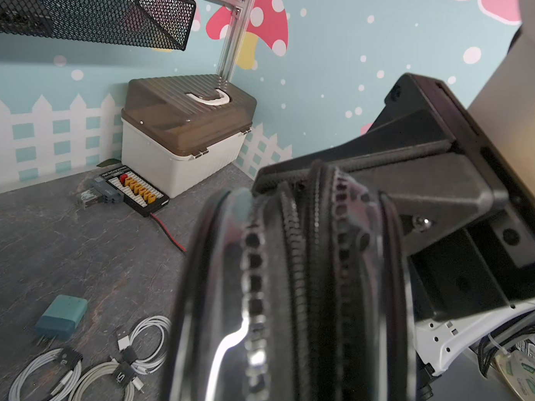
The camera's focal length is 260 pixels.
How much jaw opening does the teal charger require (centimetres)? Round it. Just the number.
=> 5
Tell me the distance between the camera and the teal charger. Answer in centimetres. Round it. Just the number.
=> 35
